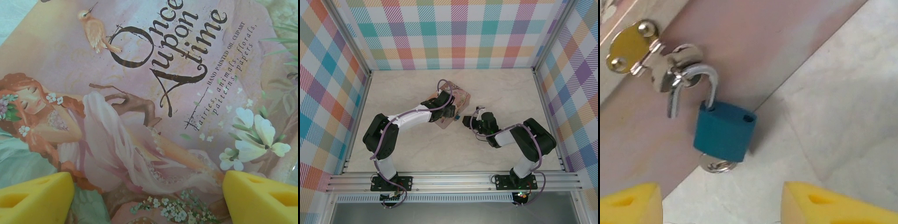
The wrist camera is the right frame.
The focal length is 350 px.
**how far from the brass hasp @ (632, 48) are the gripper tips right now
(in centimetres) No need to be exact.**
Measured at the fingertips, my distance to the brass hasp @ (632, 48) is 6cm.

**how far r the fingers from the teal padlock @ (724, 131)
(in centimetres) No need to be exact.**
Measured from the fingertips, the teal padlock @ (724, 131) is 5cm away.

